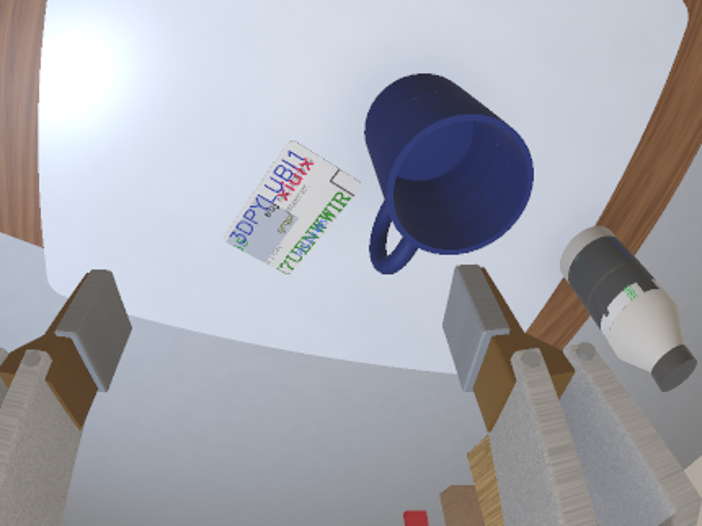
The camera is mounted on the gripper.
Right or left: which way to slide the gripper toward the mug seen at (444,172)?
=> right
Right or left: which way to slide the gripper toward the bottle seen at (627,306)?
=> right
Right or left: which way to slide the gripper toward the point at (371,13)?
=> right
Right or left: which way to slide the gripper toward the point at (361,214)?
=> right
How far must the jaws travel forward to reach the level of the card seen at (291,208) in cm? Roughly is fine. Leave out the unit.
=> 15
